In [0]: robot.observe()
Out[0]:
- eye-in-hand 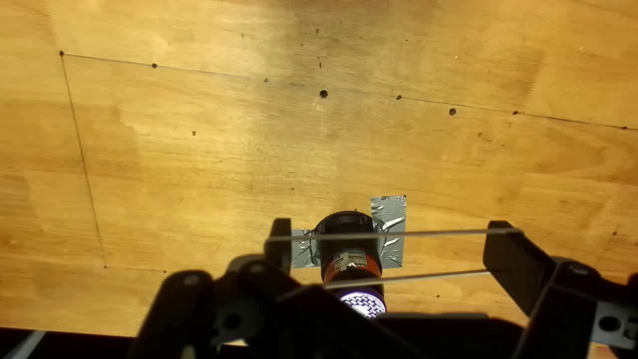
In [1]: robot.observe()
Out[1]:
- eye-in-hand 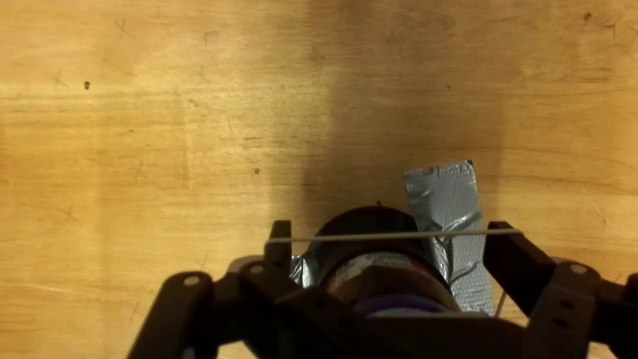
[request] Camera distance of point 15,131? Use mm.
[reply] Roughly 286 mm
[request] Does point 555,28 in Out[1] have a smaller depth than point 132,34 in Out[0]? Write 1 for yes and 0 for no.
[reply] 1
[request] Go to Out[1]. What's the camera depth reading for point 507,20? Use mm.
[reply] Roughly 252 mm
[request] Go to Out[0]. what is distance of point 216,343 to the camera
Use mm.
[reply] Roughly 112 mm
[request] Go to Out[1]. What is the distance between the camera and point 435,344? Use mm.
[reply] Roughly 86 mm
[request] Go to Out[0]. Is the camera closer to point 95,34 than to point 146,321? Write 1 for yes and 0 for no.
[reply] 0
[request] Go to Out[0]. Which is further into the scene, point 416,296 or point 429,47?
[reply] Point 416,296
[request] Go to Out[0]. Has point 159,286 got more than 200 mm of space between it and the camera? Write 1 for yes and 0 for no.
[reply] 1
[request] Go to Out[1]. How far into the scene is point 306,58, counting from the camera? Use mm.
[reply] Roughly 264 mm
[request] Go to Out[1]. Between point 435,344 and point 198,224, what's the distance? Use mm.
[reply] Roughly 230 mm
